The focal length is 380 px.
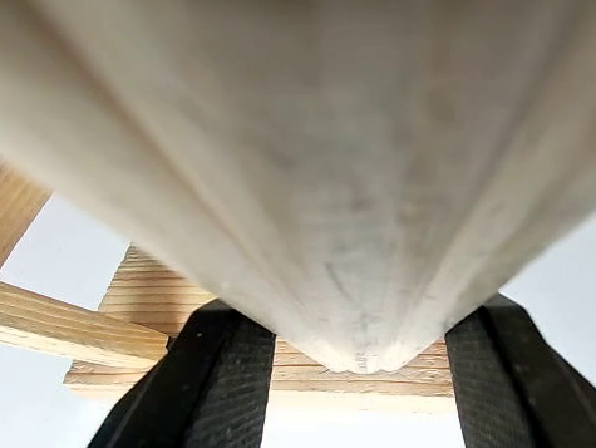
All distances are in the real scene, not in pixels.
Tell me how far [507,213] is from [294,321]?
4.3 centimetres

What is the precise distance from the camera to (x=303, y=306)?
6.5cm

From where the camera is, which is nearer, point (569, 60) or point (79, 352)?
point (569, 60)

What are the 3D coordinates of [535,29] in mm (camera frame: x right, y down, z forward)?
(20, -17, 32)

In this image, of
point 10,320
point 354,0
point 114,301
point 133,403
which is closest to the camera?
point 354,0

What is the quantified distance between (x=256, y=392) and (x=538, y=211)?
6.2 centimetres

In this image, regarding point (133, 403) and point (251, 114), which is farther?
point (133, 403)

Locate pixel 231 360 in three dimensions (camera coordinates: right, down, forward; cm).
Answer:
(-1.2, 2.4, 6.6)

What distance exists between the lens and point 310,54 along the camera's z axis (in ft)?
0.114

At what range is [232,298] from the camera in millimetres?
67

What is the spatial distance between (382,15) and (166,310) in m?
0.180

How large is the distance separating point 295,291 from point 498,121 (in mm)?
38

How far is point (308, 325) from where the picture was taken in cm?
7.2

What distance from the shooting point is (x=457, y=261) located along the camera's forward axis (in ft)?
0.177

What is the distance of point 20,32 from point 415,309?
0.198 ft

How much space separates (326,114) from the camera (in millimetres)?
38

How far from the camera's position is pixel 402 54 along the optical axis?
0.111ft

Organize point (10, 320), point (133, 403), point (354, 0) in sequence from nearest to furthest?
point (354, 0) < point (133, 403) < point (10, 320)

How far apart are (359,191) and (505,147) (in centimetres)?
1.6

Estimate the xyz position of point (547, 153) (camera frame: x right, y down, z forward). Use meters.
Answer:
(0.028, -0.008, 0.040)

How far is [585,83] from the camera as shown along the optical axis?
0.114 feet

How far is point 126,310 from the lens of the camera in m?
0.196

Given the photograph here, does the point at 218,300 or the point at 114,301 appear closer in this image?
the point at 218,300
